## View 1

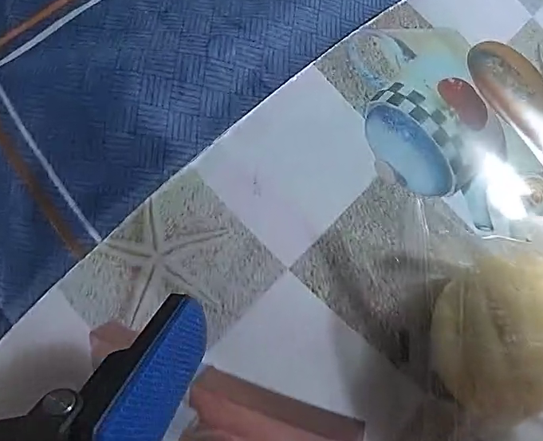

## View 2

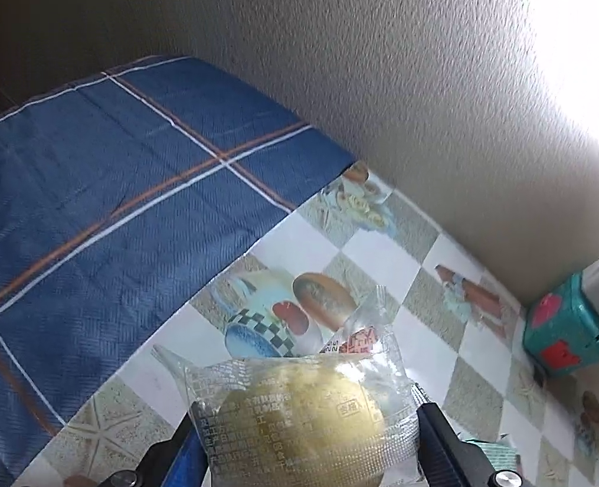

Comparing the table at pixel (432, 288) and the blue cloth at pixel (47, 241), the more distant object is the table.
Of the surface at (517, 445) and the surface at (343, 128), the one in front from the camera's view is the surface at (517, 445).
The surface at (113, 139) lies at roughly 10.8 inches from the camera.
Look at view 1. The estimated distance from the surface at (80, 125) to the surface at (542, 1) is 9.3 inches.
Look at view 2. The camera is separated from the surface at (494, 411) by 9.8 inches.
